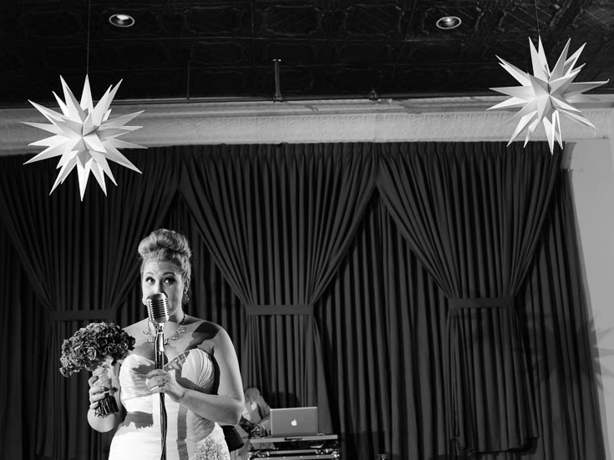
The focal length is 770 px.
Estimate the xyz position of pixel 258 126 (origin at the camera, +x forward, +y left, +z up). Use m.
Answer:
(7.50, 0.47, 1.01)

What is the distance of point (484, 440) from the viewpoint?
6836 mm

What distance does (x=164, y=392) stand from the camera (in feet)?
10.1

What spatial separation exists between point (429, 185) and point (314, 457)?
2831mm

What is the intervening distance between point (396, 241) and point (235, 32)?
258 cm

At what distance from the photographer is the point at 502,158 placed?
745 centimetres

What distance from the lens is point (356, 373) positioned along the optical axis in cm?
709

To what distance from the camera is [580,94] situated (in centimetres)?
385

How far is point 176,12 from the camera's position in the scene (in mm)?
5731

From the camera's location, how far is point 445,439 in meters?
6.92

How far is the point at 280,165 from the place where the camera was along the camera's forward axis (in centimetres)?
739

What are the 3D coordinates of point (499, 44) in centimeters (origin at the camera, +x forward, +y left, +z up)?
(649, -163, 156)

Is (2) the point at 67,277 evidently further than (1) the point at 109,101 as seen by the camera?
Yes

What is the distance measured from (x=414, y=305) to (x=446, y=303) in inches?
11.7

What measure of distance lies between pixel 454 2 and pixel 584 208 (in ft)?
9.29

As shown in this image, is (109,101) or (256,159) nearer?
(109,101)

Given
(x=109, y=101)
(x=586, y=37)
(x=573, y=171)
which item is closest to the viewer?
(x=109, y=101)

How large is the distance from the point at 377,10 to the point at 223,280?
292cm

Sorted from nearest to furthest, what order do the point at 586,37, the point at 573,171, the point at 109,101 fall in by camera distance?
the point at 109,101
the point at 586,37
the point at 573,171

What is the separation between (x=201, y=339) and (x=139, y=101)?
429 centimetres

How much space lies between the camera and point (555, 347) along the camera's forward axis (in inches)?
281

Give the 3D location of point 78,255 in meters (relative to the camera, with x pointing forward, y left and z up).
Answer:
(7.10, 2.12, -0.23)
